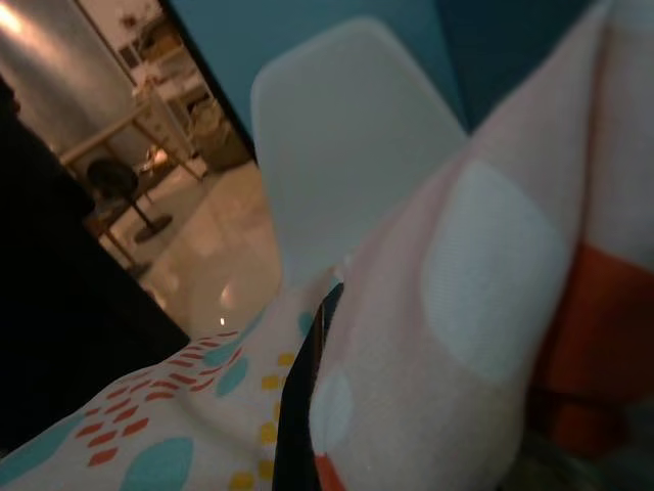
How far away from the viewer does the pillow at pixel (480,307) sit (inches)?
2.2 inches
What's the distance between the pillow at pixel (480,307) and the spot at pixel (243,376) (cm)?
7.4 centimeters
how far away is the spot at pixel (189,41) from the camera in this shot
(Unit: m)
0.744 meters
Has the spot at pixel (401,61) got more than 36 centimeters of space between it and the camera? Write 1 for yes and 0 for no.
1
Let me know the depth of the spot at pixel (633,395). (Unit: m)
0.062 meters
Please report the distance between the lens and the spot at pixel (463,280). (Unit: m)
0.057 meters
